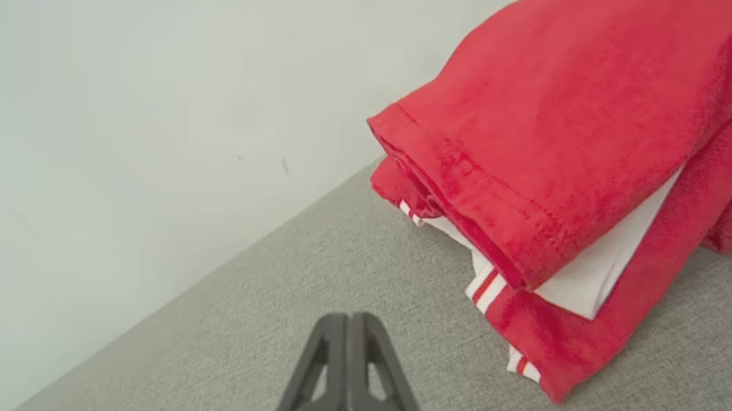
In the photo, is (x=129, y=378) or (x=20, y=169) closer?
(x=129, y=378)

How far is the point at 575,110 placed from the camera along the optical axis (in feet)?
0.606

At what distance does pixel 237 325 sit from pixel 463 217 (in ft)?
0.704

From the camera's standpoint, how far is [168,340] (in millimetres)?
411

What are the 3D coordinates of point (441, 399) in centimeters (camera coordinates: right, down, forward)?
(3.0, 7.7, 21.3)

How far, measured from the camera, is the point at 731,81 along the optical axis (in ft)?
0.519

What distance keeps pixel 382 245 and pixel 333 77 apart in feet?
0.903

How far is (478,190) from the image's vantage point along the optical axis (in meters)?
0.188

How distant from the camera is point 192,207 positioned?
0.603 metres

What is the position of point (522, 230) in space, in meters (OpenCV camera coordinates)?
(0.046, 0.008, 0.164)

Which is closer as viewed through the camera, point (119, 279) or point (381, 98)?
point (381, 98)

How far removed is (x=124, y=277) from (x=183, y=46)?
27.5 cm

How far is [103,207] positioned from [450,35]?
0.396 m

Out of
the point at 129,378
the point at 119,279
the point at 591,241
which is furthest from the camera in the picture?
the point at 119,279

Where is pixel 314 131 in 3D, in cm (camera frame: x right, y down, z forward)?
(-5.2, -7.3, 57.6)

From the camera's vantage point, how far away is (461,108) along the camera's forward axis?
0.753ft

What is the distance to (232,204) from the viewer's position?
1.989ft

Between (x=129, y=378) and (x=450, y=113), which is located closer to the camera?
(x=450, y=113)

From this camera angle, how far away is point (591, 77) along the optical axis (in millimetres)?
187

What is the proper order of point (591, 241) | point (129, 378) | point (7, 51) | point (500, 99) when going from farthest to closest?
point (7, 51) > point (129, 378) > point (500, 99) > point (591, 241)

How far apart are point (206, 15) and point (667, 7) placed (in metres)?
0.424

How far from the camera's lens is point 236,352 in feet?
1.080

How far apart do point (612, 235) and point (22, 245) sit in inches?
24.79
